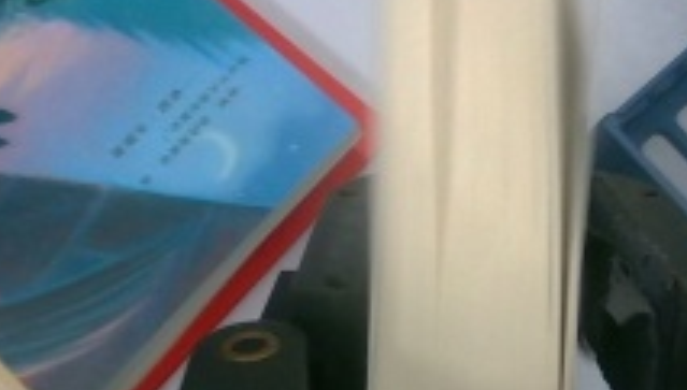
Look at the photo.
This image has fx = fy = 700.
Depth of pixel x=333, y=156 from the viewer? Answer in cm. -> 30.2
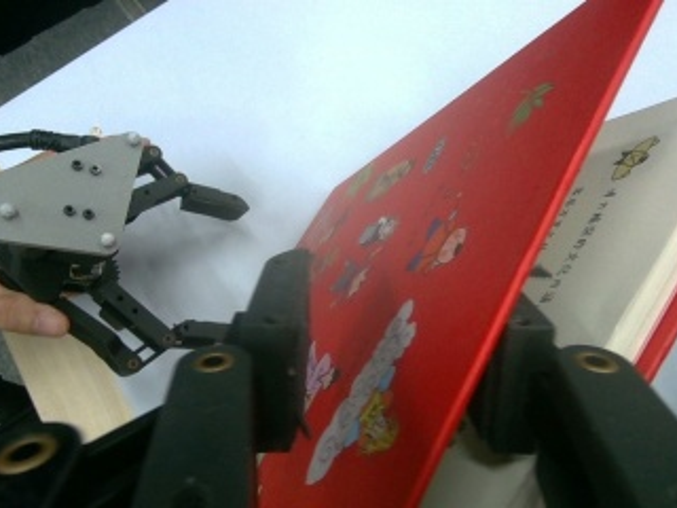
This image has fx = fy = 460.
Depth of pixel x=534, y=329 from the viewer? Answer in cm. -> 7.1
